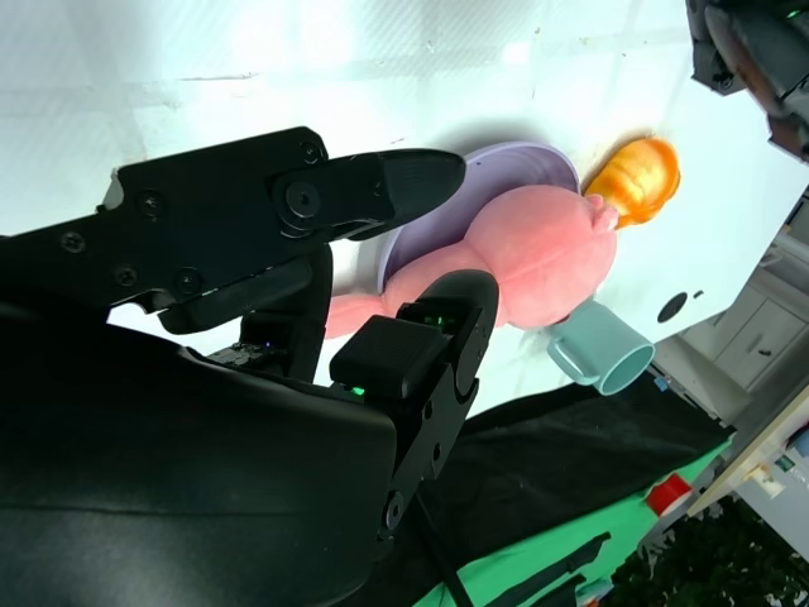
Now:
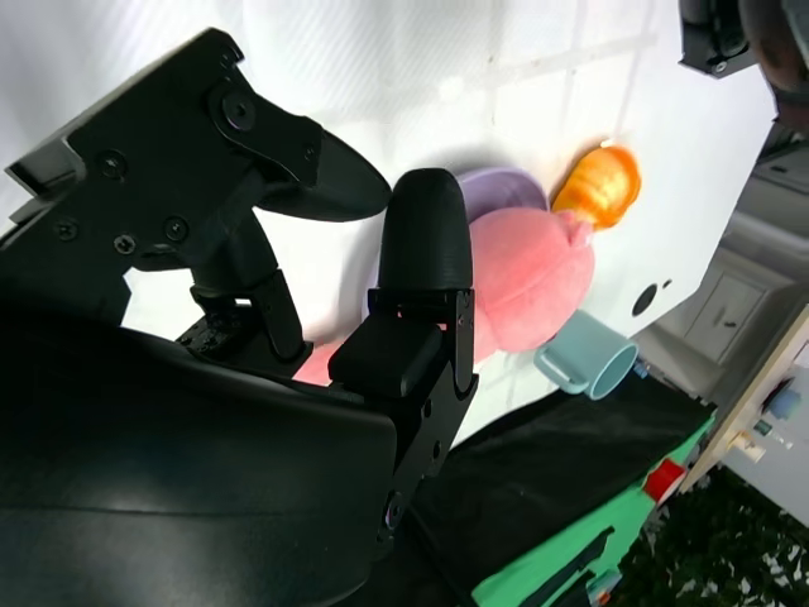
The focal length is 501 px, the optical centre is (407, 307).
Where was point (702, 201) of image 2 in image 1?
[747, 213]
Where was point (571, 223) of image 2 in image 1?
[598, 207]
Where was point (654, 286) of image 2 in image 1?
[683, 295]
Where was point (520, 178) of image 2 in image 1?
[553, 157]
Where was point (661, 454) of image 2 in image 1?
[670, 468]
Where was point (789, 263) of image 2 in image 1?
out of view
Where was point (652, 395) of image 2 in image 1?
[670, 409]
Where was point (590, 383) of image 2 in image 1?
[601, 377]
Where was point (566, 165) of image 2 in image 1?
[605, 152]
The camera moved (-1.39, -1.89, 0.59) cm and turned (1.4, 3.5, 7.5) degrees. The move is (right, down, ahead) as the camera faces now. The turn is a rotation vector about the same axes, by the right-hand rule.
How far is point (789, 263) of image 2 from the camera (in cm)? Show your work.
In image 1: out of view, so can't triangulate
Depth ≈ 178.7 cm
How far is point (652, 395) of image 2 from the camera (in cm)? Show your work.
In image 1: (670, 409)
Lens distortion: small
Corrected for the turn = (670, 409) rotated by (-1.4, -3.5, -7.5) degrees = (645, 386)
Shift in y = 386 - 395 = -9 px, too small to triangulate
Depth ≈ 111.0 cm
